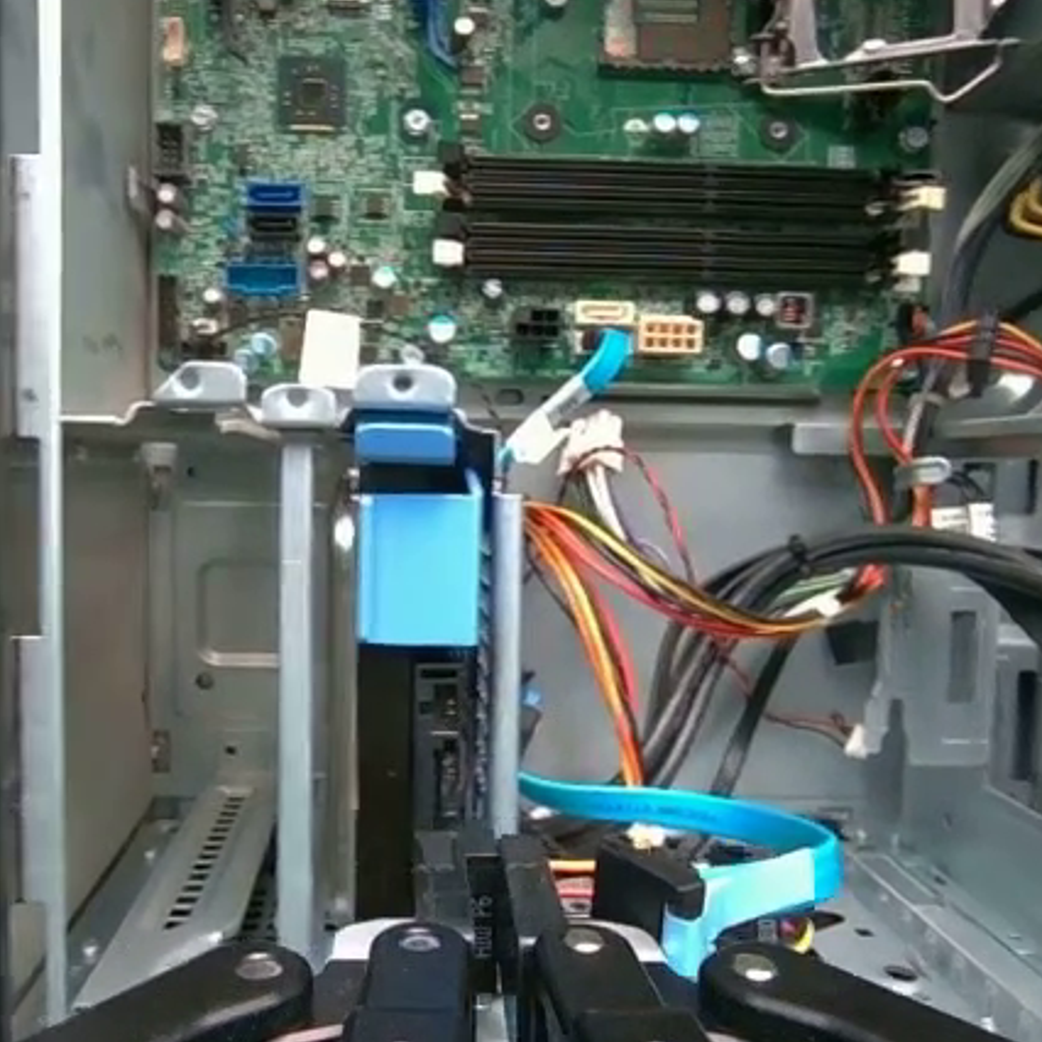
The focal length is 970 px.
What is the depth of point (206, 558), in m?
0.33
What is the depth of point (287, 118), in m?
0.31
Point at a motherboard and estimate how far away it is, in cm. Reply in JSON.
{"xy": [497, 140], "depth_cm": 30.8}
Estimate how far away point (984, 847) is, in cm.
28.2
